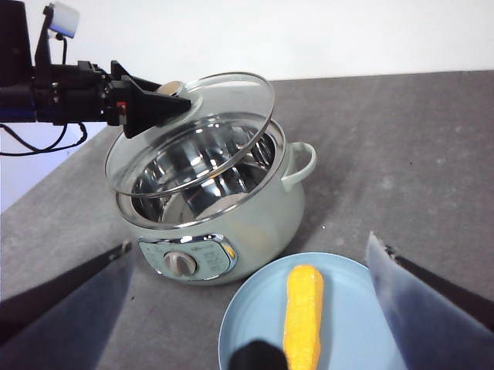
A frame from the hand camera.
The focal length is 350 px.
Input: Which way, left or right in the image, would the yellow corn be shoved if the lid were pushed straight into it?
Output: right
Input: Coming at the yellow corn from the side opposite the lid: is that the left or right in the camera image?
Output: right
